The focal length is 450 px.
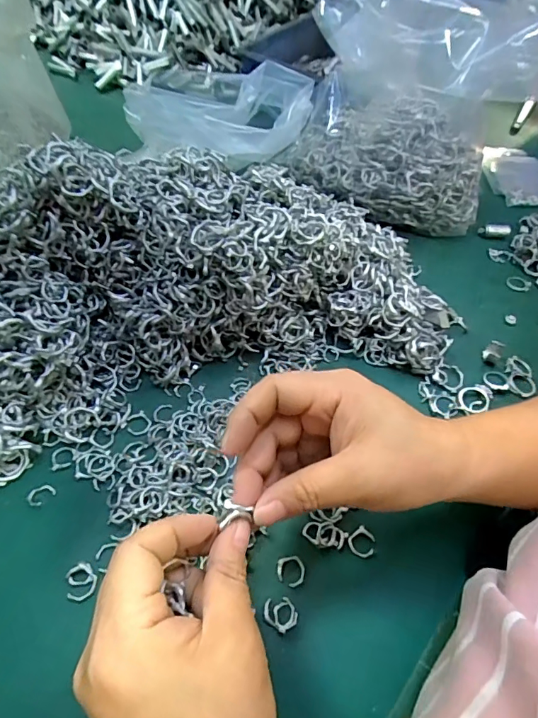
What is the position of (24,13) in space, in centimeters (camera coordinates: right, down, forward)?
(-23.3, -33.0, 43.2)

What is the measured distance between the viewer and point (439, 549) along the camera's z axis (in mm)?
291

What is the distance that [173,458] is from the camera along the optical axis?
1.030 ft

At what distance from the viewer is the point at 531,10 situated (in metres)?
0.771

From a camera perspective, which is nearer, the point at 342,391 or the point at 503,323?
the point at 342,391

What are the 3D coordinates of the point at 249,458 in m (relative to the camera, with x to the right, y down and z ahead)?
(-0.010, 0.050, 0.229)

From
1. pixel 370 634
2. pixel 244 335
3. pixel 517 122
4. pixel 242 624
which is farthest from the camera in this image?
pixel 517 122

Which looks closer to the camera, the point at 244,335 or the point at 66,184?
the point at 66,184

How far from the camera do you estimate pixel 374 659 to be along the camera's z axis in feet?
0.848

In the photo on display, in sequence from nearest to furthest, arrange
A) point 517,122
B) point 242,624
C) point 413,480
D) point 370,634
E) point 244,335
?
1. point 242,624
2. point 413,480
3. point 370,634
4. point 244,335
5. point 517,122

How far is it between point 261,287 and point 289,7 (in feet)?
2.157

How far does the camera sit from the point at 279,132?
16.47 inches

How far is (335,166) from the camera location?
0.487 metres

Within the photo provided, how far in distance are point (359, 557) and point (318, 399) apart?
131 mm

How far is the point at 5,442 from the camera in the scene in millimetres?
288

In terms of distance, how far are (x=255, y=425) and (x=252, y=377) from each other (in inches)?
5.84

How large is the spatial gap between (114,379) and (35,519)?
112 mm

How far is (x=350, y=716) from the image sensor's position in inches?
9.42

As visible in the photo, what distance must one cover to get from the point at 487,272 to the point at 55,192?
16.13 inches

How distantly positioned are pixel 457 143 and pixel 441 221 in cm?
7.6

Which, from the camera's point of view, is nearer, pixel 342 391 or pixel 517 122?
pixel 342 391

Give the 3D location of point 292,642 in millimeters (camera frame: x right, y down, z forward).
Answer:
(13, 161, 258)

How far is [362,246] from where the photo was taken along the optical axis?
1.259ft
